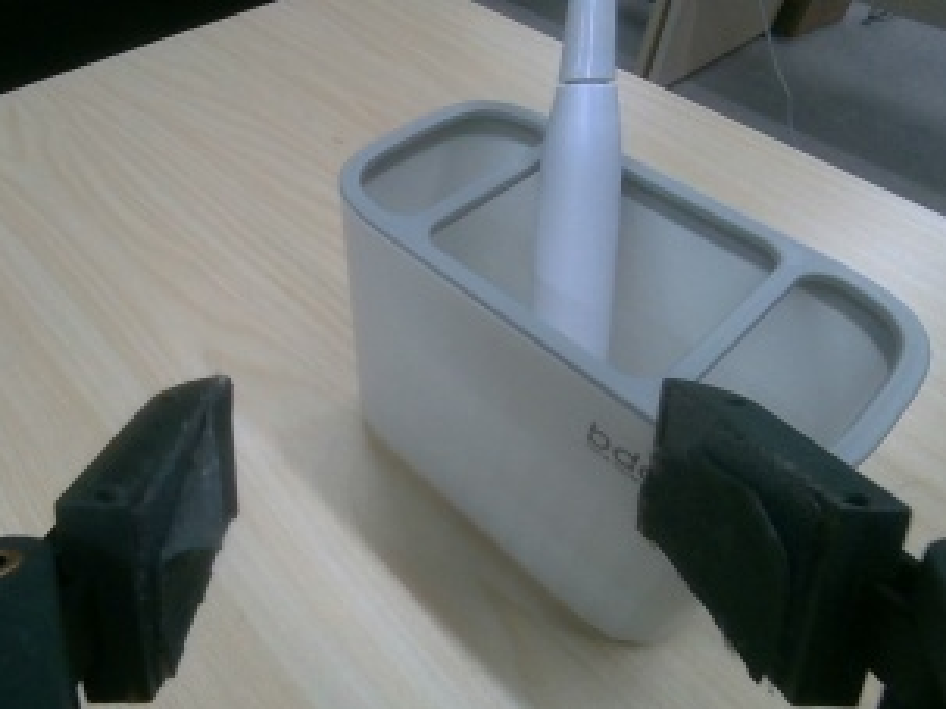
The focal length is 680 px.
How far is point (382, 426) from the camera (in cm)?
25.5
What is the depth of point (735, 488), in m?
0.078
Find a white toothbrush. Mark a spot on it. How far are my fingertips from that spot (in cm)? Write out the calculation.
Where the fingertips would meet: pixel (433, 414), depth ~ 11.2 cm
White toothbrush: pixel (582, 151), depth ~ 18.3 cm
Forward = object depth - fingertip depth = 18.3 - 11.2 = 7.1 cm
Right of the fingertips ~ 4.6 cm
Down from the fingertips ~ -6.7 cm
Total distance = sqrt(forward**2 + right**2 + down**2) = sqrt(7.1**2 + 4.6**2 + (-6.7)**2) = 10.8 cm
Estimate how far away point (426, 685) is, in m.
0.215
